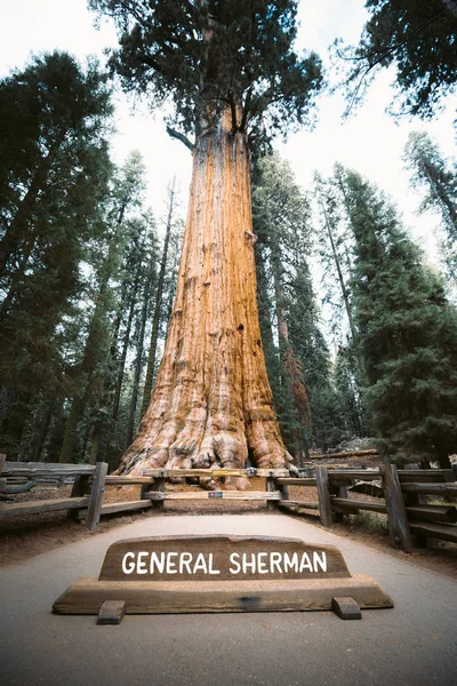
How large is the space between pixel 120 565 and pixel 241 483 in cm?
488

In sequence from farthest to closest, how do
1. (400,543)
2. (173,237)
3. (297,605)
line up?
(173,237), (400,543), (297,605)

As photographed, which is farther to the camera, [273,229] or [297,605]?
[273,229]

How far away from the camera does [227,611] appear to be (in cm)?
171

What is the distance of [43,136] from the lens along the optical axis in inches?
357

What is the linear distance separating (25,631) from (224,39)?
1287 cm

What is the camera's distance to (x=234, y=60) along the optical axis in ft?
29.9

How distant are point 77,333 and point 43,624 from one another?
8.50 metres

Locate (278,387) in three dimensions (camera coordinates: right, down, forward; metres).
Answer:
(2.13, 1.88, 12.63)

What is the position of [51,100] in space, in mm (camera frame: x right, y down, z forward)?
(-5416, -7449, 9062)

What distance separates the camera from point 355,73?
8320 mm

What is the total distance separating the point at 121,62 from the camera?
11305 mm

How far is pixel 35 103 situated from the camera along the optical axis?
8875mm

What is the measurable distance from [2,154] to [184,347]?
6.84 metres

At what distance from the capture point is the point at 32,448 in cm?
1917

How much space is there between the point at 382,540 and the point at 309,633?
2.80 meters

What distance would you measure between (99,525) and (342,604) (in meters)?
3.84

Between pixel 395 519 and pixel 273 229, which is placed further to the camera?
pixel 273 229

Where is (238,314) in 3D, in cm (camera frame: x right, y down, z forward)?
(28, -82, 866)

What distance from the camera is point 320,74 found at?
10.2m

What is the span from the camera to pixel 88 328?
10516 millimetres

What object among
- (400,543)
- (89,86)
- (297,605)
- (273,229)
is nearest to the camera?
(297,605)
